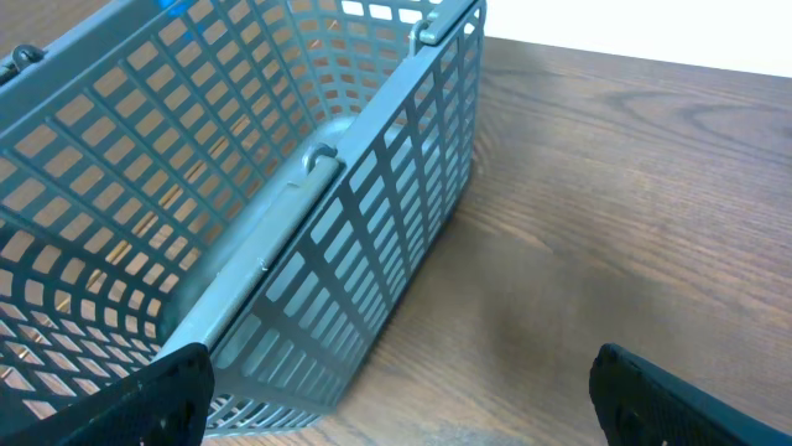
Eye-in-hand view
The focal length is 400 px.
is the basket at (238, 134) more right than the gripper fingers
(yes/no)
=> no
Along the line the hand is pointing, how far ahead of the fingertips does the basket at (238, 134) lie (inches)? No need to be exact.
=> 15 inches
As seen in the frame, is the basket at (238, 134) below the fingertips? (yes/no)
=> no
